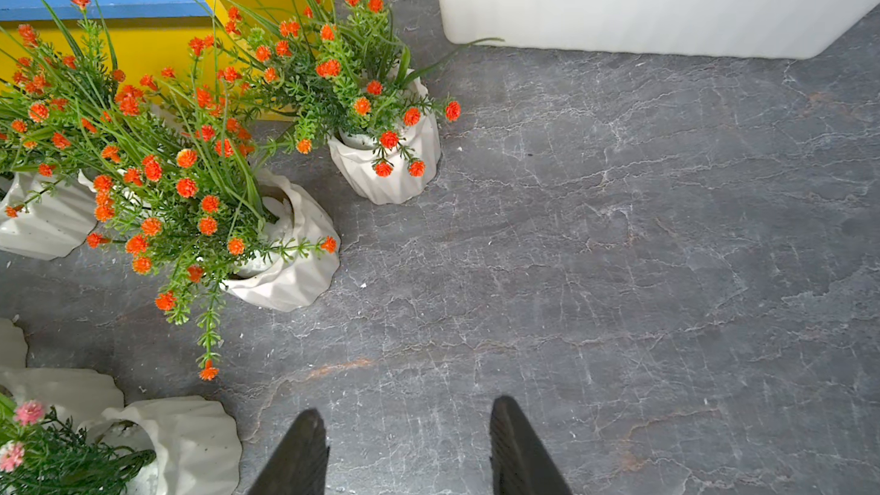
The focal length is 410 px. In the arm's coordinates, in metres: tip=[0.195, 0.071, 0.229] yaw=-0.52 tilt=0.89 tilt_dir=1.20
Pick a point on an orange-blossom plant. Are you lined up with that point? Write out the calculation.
Orange-blossom plant: pixel (330, 74)
Spot straight below the gripper: (453, 415)
Error right in the picture ~ -0.048 m
Error up in the picture ~ 0.155 m
Picture right, in the arm's axes = (cos(yaw), sin(yaw)) = (cos(-0.52), sin(-0.52)) = (0.868, -0.497)
Picture up, in the arm's axes = (-sin(yaw), cos(yaw)) = (0.497, 0.868)
Move = error right * picture right + error up * picture up = -0.048 * (0.868, -0.497) + 0.155 * (0.497, 0.868) = (0.035, 0.158) m
Goal = tip + move = (0.195, 0.071) + (0.035, 0.158) = (0.230, 0.229) m
Distance to move = sqrt(0.035**2 + 0.158**2) = 0.162 m
Lined up (within 0.02 m)? 0.162 >= 0.02, so no
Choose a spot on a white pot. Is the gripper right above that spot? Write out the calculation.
White pot: pixel (52, 227)
Spot straight below the gripper: (453, 415)
Error right in the picture ~ -0.360 m
Error up in the picture ~ 0.142 m
Picture right, in the arm's axes = (cos(yaw), sin(yaw)) = (cos(-0.52), sin(-0.52)) = (0.868, -0.497)
Picture up, in the arm's axes = (-sin(yaw), cos(yaw)) = (0.497, 0.868)
Move = error right * picture right + error up * picture up = -0.360 * (0.868, -0.497) + 0.142 * (0.497, 0.868) = (-0.242, 0.302) m
Goal = tip + move = (0.195, 0.071) + (-0.242, 0.302) = (-0.047, 0.373) m
Distance to move = sqrt((-0.242)**2 + 0.302**2) = 0.387 m
Lined up (within 0.02 m)? 0.387 >= 0.02, so no
